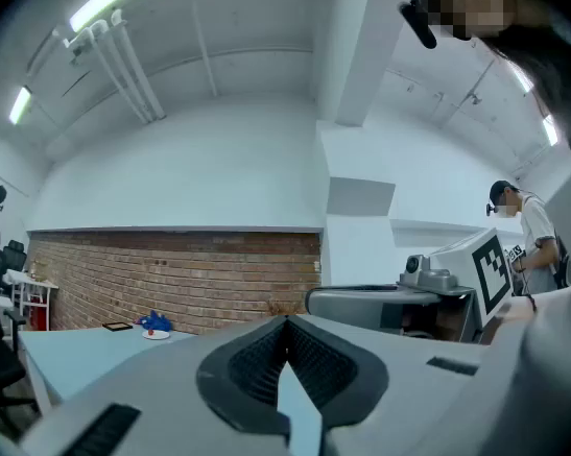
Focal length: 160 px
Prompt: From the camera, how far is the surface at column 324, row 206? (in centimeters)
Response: 89.7

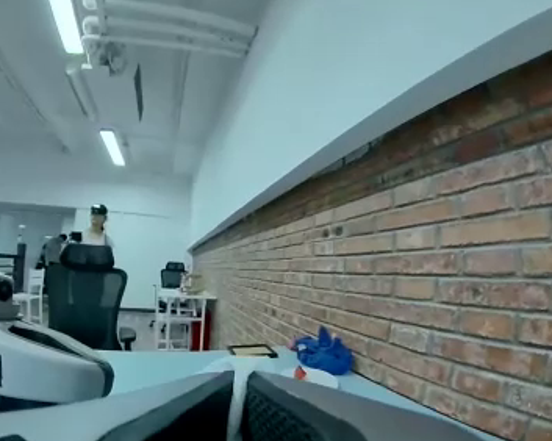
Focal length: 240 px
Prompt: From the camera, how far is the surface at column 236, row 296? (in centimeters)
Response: 170.3

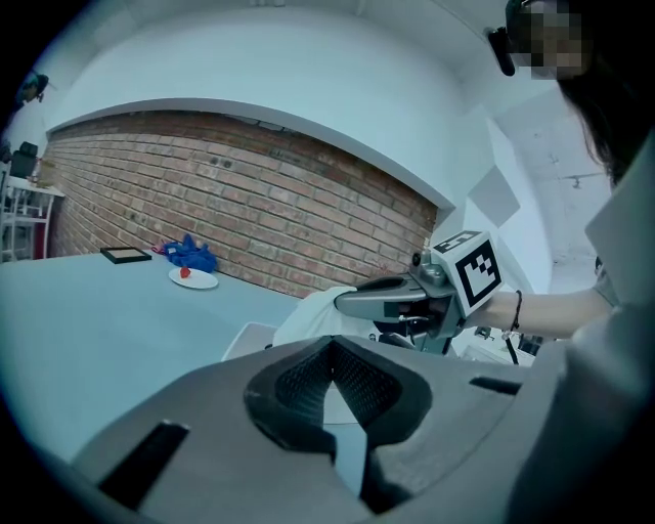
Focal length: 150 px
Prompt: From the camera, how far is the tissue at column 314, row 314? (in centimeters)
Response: 17.9

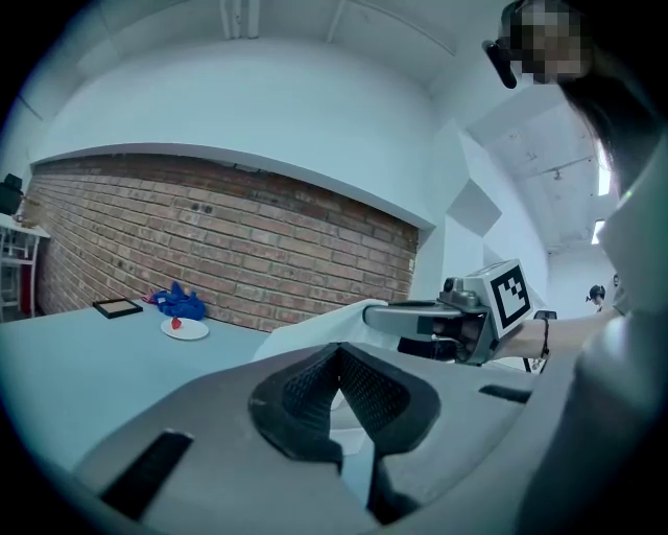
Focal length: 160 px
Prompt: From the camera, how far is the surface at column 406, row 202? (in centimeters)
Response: 68.2

